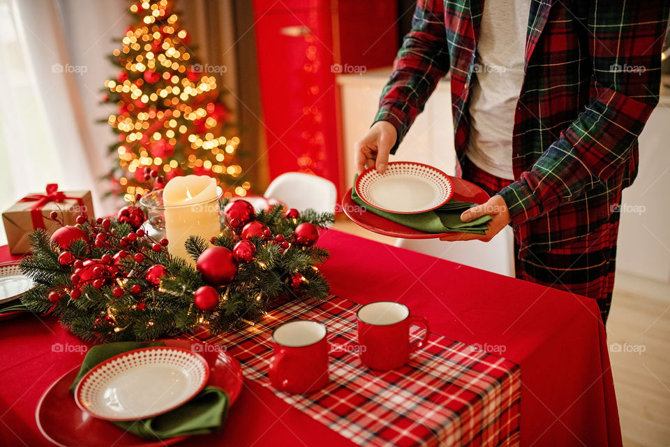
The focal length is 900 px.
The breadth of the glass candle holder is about 0.13 m.
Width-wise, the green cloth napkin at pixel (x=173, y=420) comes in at 0.13 m.
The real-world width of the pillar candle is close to 0.10 m.
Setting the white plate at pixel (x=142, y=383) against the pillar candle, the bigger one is the white plate.
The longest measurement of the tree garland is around 0.51 m.
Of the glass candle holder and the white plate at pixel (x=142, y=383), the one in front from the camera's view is the white plate.
